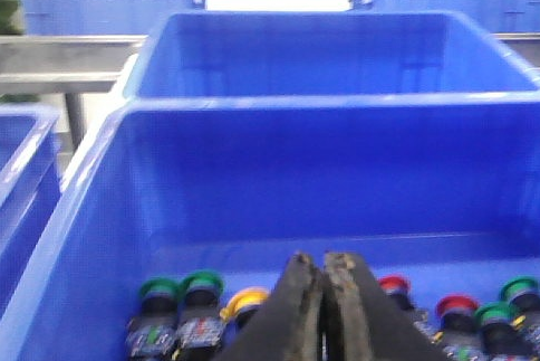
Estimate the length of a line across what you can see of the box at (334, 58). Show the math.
Physical span: about 42.1 cm
Edges: (140, 58), (520, 58)
Apparent span = 520 - 140 = 380 px
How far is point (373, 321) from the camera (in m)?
0.08
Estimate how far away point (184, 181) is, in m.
0.51
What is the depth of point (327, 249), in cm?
55.4
